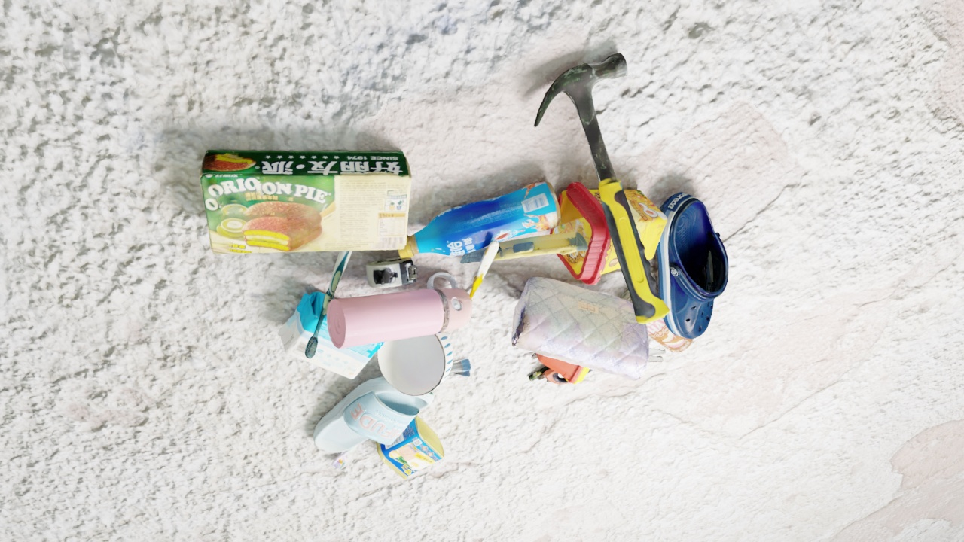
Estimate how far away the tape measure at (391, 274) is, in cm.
93.8
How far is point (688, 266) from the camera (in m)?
0.973
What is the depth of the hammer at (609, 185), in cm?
84.3
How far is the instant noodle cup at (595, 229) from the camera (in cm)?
94.6
